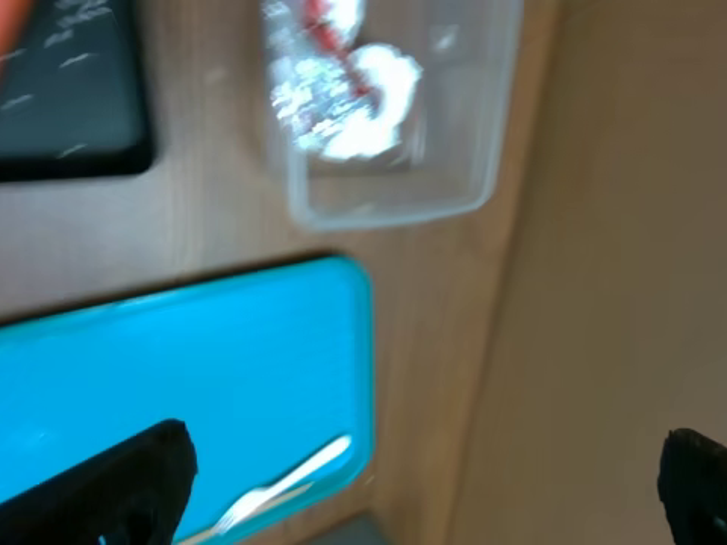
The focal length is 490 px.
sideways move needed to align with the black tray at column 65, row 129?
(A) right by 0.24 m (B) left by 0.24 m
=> B
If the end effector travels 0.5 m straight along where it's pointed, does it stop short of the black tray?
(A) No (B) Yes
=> A
